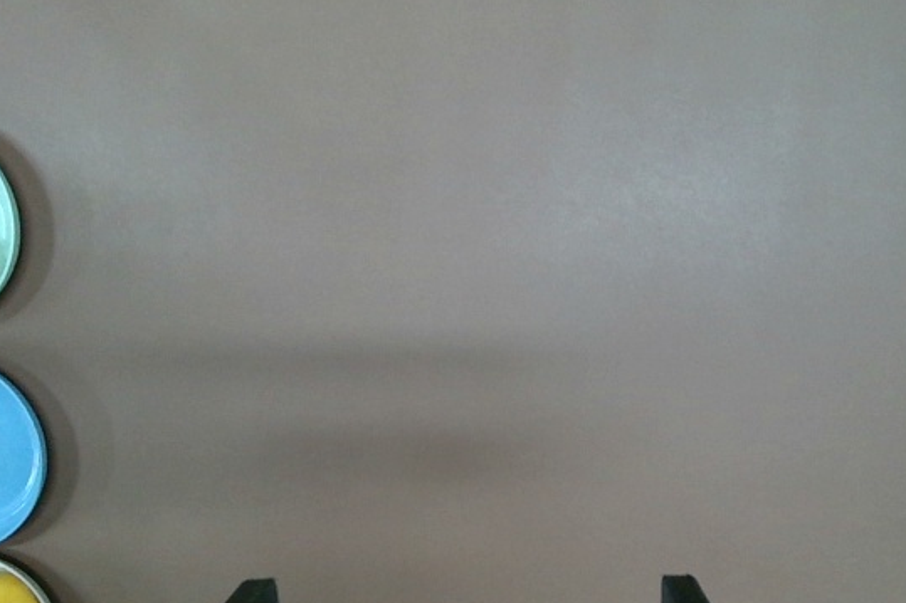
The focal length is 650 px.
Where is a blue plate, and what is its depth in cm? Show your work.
Pixel: (9, 437)
Edge pixels: (10, 383), (10, 534)
Apparent size = 534 - 383 = 151 px
Real size ~ 14.8 cm
Depth = focal length * real size / apparent size = 650 * 14.8 / 151 = 63.7 cm
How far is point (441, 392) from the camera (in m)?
0.599
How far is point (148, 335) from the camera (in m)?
0.611
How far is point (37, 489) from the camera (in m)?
0.619
